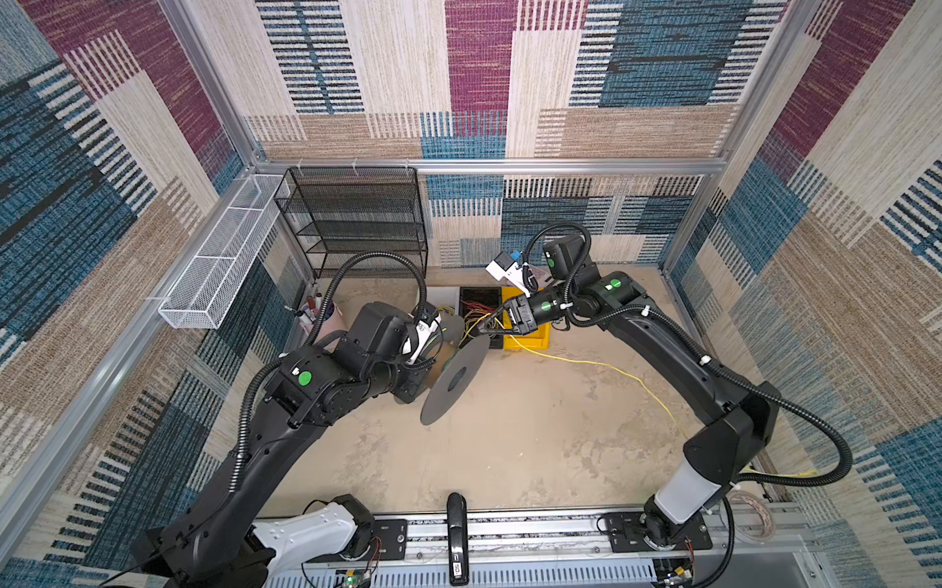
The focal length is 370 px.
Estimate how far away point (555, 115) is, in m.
0.897
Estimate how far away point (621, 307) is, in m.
0.528
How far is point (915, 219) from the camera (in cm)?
56.2
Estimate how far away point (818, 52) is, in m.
0.725
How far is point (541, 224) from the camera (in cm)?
116.4
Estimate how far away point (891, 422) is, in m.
0.602
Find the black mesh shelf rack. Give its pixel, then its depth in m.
(331, 210), 1.085 m
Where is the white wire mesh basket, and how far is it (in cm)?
(205, 292), 71.8 cm
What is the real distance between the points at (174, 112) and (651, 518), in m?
1.165
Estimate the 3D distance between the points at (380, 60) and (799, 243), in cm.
95.3
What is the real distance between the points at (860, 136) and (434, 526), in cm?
107.0
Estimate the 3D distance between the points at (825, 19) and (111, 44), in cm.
125.9
